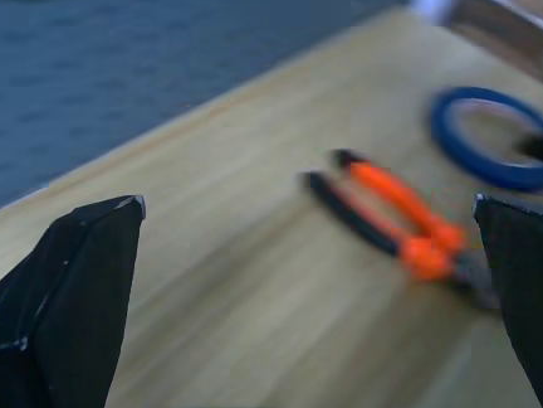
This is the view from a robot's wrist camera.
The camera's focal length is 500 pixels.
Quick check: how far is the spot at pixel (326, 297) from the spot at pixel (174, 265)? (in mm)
They're about 90 millimeters apart.
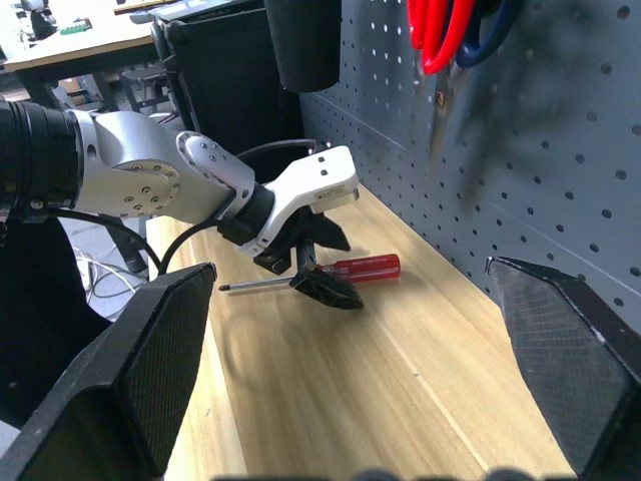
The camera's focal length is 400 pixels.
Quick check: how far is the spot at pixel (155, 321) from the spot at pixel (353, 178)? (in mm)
They're about 254 millimeters apart.
